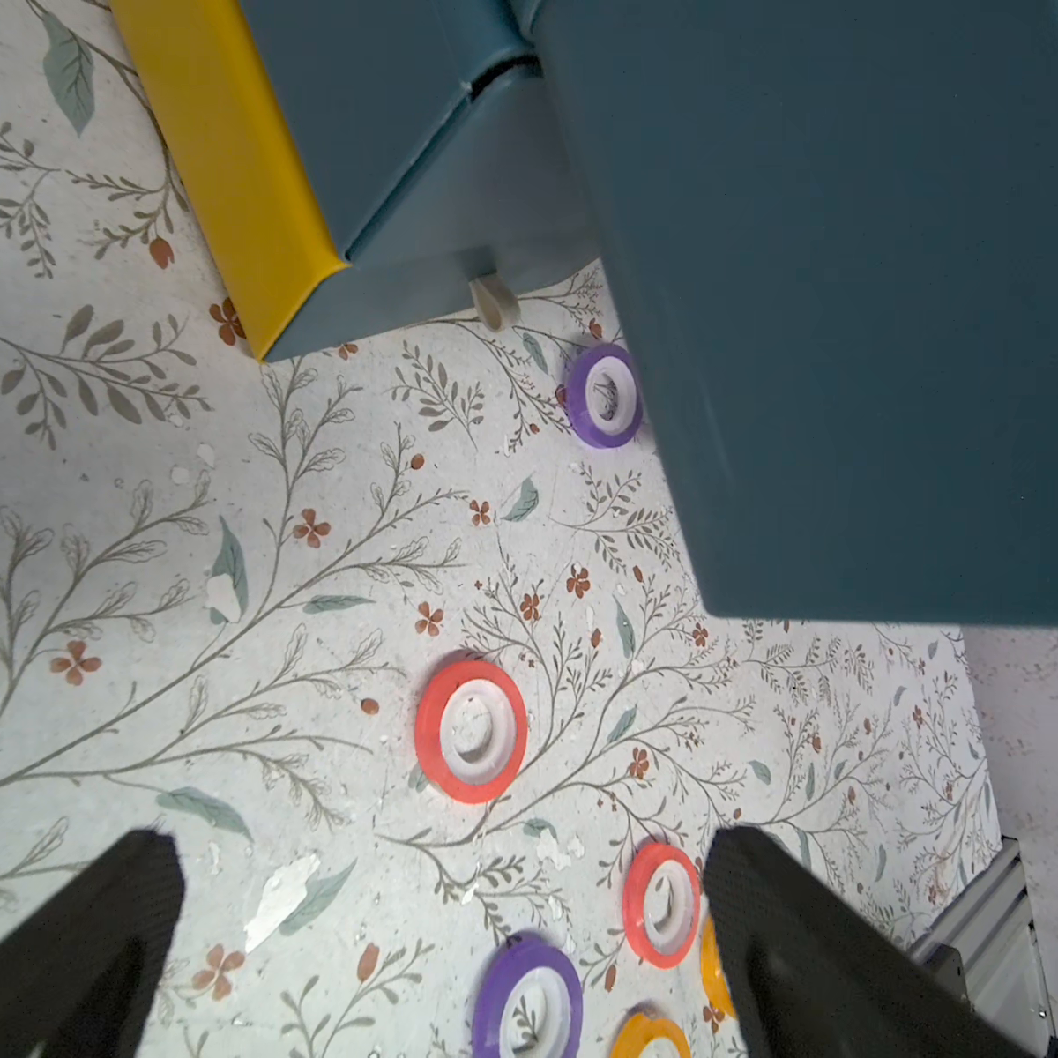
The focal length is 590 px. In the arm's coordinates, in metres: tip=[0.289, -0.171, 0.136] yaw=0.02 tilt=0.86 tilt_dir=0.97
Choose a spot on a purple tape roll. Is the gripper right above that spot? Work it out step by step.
Purple tape roll: at (602, 391)
Going straight down, the gripper lands at: (241, 749)
Gap right in the image ≈ 0.183 m
Gap up in the image ≈ 0.163 m
Image right, in the arm's axes = (cos(yaw), sin(yaw)) = (cos(0.02), sin(0.02)) = (1.000, 0.020)
Image up, in the arm's axes = (-sin(yaw), cos(yaw)) = (-0.020, 1.000)
Move = gap right * image right + gap up * image up = 0.183 * (1.000, 0.020) + 0.163 * (-0.020, 1.000) = (0.180, 0.167) m
New position = tip + move = (0.289, -0.171) + (0.180, 0.167) = (0.469, -0.004) m
Length of the move = sqrt(0.180^2 + 0.167^2) = 0.246 m
Lined up (within 0.02 m)? 0.246 >= 0.02, so no
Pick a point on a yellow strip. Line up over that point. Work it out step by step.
Yellow strip: at (191, 41)
Going straight down, the gripper lands at: (241, 749)
Gap right in the image ≈ -0.040 m
Gap up in the image ≈ 0.197 m
Image right, in the arm's axes = (cos(yaw), sin(yaw)) = (cos(0.02), sin(0.02)) = (1.000, 0.020)
Image up, in the arm's axes = (-sin(yaw), cos(yaw)) = (-0.020, 1.000)
Move = gap right * image right + gap up * image up = -0.040 * (1.000, 0.020) + 0.197 * (-0.020, 1.000) = (-0.044, 0.196) m
New position = tip + move = (0.289, -0.171) + (-0.044, 0.196) = (0.245, 0.025) m
Length of the move = sqrt((-0.044)^2 + 0.196^2) = 0.201 m
Lined up before the move (within 0.02 m)? 0.201 >= 0.02, so no
